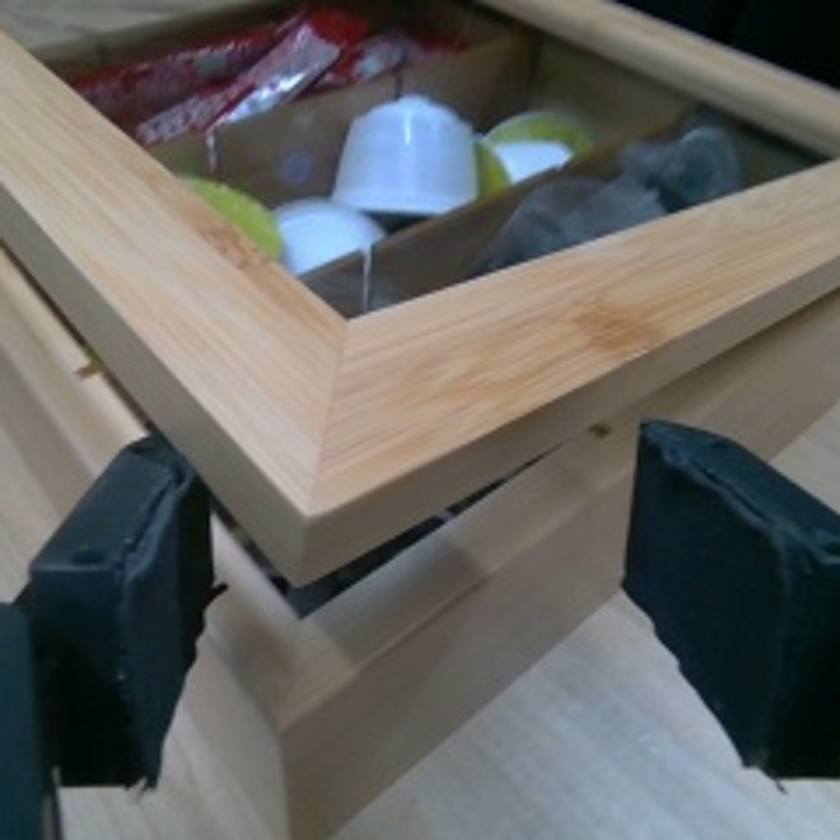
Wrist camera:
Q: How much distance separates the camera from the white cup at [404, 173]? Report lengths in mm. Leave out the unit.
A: 220
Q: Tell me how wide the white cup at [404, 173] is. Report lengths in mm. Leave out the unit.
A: 39
